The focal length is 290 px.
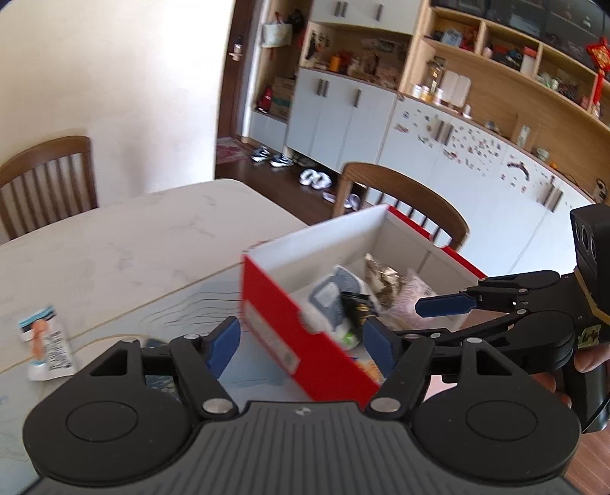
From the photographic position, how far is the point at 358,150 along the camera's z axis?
2.095m

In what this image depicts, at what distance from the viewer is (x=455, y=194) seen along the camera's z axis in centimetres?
166.8

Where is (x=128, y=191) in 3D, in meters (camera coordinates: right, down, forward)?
(-0.780, -0.278, 1.089)

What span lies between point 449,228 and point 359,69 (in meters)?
2.010

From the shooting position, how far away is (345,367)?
22.9 centimetres

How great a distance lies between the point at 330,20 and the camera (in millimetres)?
1753

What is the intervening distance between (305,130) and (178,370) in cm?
259.8

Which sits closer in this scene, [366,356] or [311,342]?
[311,342]

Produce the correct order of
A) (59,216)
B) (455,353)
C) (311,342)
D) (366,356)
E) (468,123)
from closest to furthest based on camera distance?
1. (455,353)
2. (311,342)
3. (366,356)
4. (59,216)
5. (468,123)

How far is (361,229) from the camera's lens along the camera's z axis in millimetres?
451

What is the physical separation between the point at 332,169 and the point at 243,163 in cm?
87.6

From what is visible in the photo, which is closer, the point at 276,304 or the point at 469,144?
the point at 276,304

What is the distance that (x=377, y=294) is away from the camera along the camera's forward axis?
0.412 m

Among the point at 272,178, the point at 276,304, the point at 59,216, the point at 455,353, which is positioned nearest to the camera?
the point at 455,353

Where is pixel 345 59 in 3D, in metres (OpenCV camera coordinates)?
(0.388, -1.742, 2.107)

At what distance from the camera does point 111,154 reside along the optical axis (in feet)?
3.082

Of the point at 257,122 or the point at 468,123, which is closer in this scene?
the point at 468,123

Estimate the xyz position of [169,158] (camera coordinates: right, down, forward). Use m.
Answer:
(-0.611, -0.436, 1.158)

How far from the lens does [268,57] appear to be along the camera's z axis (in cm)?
247.8

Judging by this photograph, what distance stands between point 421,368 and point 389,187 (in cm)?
84.9

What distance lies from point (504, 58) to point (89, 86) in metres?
2.244

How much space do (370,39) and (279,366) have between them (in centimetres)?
263.3

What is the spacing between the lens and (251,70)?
99.01 inches
